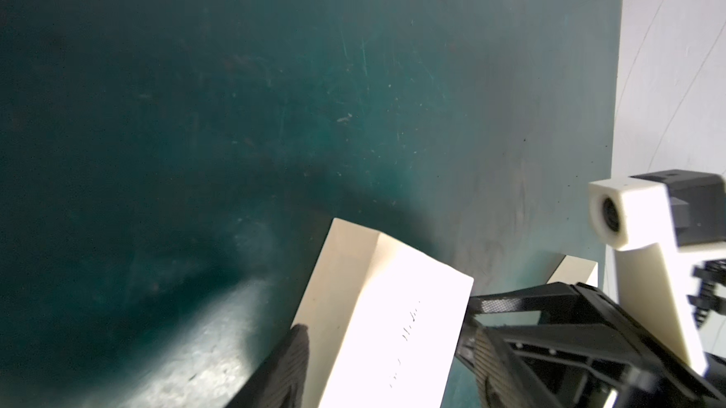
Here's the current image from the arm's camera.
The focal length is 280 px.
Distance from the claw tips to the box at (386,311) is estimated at 16 mm.
